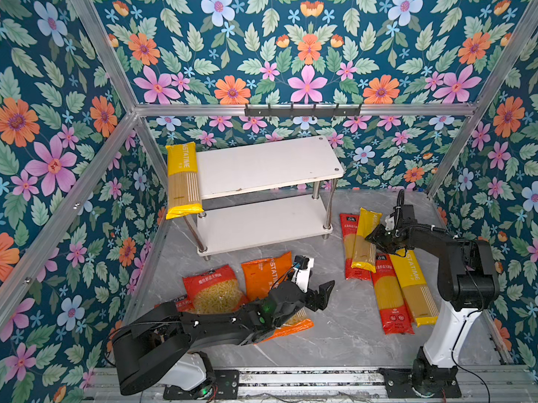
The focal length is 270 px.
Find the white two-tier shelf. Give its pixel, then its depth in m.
(282, 190), 1.267 m
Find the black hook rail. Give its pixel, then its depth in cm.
(269, 112), 93.3 cm
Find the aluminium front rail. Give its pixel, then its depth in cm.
(341, 383), 76.7 cm
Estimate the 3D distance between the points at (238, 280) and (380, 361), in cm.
51.7
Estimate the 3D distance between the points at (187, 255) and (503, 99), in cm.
119.4
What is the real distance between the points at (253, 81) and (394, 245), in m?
0.709
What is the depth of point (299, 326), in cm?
83.0
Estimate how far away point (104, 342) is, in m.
0.835
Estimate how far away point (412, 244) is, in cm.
74.8
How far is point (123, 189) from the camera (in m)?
0.937
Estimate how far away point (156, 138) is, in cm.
106.5
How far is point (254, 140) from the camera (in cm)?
107.3
